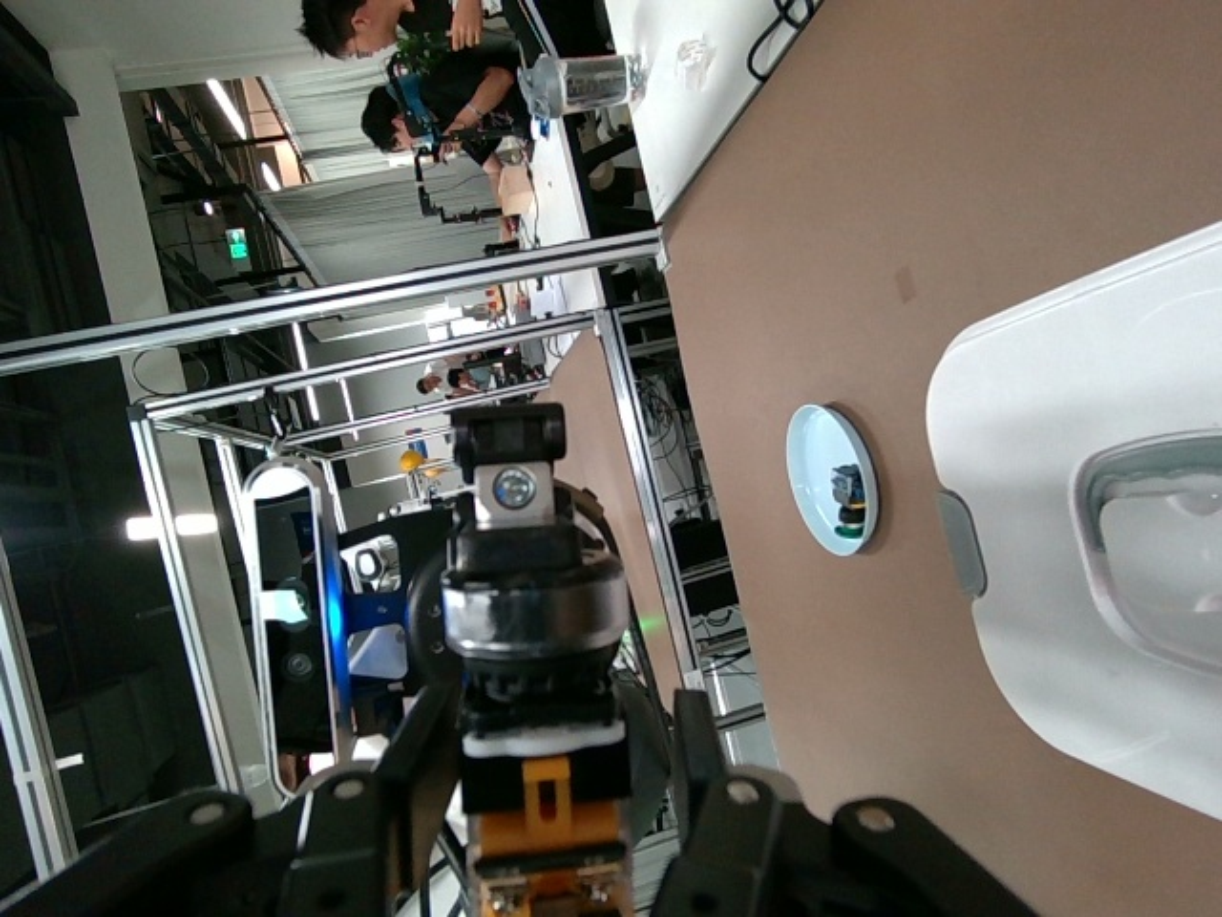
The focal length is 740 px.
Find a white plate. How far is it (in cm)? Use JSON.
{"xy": [821, 440], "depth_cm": 92.0}
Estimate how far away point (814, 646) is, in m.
1.113
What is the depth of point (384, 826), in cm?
11.4
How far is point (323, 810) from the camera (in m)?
0.111
